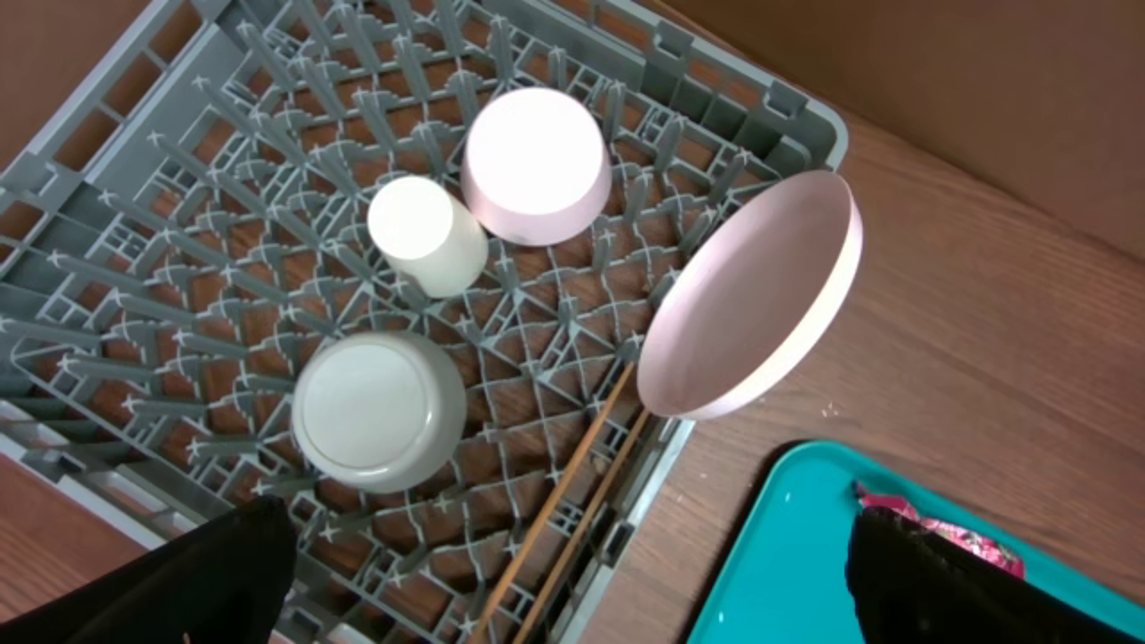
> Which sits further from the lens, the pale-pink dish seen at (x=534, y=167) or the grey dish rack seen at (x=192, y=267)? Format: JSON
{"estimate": "grey dish rack"}
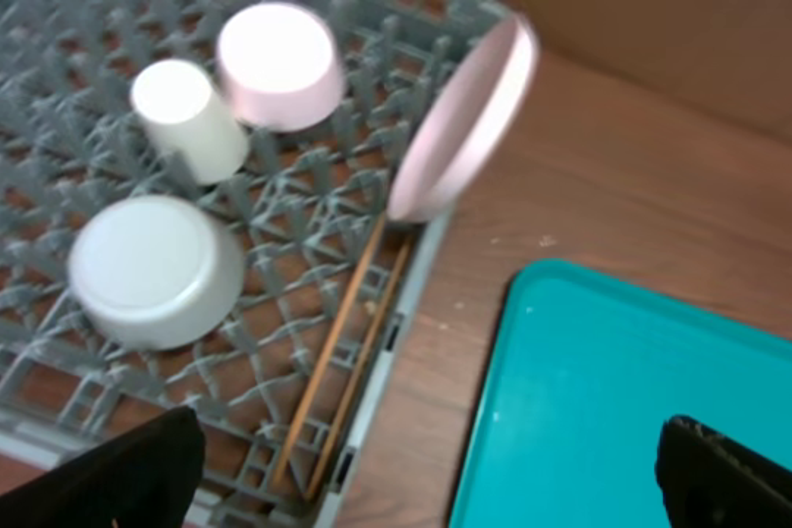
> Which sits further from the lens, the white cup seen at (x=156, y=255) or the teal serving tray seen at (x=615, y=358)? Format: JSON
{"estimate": "teal serving tray"}
